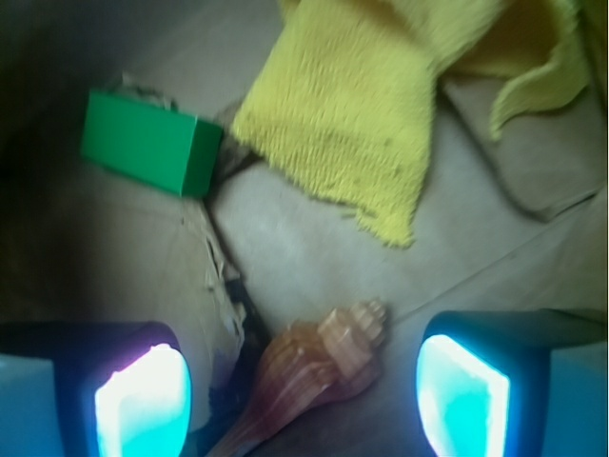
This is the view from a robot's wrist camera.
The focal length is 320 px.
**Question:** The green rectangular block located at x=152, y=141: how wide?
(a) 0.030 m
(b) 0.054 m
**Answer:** a

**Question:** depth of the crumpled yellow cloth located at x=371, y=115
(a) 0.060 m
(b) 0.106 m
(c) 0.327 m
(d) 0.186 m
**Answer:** b

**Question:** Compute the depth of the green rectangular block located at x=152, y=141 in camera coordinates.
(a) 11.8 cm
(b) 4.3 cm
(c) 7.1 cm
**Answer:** a

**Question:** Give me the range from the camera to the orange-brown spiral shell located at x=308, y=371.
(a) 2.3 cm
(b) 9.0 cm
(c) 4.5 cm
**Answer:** b

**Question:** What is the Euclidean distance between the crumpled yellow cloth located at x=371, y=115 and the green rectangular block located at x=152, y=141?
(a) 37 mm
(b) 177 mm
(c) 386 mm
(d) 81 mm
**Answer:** d

